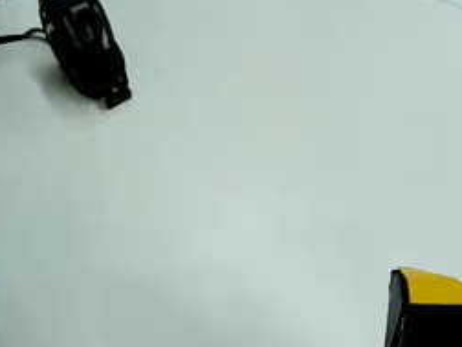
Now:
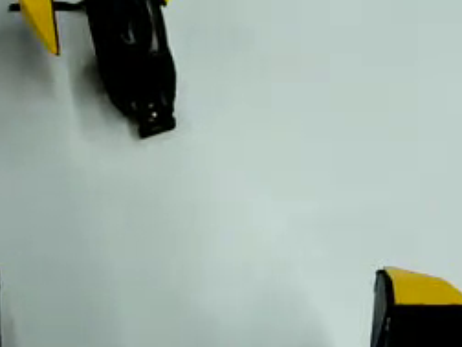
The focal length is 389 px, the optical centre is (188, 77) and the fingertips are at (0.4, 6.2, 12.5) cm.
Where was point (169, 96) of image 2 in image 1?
[123, 75]
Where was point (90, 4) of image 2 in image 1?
[49, 19]
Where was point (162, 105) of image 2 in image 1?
[119, 82]
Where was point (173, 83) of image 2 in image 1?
[124, 68]
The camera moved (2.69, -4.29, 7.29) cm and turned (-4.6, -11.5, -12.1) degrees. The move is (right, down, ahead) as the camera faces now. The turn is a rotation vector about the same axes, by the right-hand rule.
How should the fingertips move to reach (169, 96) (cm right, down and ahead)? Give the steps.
Same point in image 1: (123, 75)
Lens distortion: small
Without the rotation = (123, 75) rotated by (4.6, 11.5, 12.1) degrees = (206, 39)
Disparity in y = 39 − 96 = -57 px
Pixels from centre = 39 − 77 = -38 px
Depth = (focal length × move down − pixels from centre × move ahead) / disparity = (389 × (-4.29) − (-38) × 7.29) / (-57) = (-1668.81 − (-277.02)) / (-57) = -1391.79 / (-57) = 24.4 cm
Right of the camera = (x − centre x) × depth / focal length = (169 − 188) × 24.4 / 389 = -1.2 cm
Down from the camera = (y − centre y) × depth / focal length = (96 − 77) × 24.4 / 389 = 1.2 cm
From the fingertips = (right, down, depth) − fingertips = (-1.2, 1.2, 24.4) − (0.4, 6.2, 12.5) = (-1.6, -5.0, 11.9) cm
Would closing now pinch that exact spot? no
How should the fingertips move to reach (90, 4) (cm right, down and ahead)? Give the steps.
Same point in image 1: (49, 19)
Lens distortion: too large to triangulate
Depth by eye ≈ 24.8 cm
Right of the camera ≈ -6.5 cm
Down from the camera ≈ -4.8 cm
From the fingertips = (right, down, depth) − fingertips = (-6.5, -4.8, 24.8) − (0.4, 6.2, 12.5) = (-6.9, -11.0, 12.3) cm
Would closing now pinch that exact spot? no
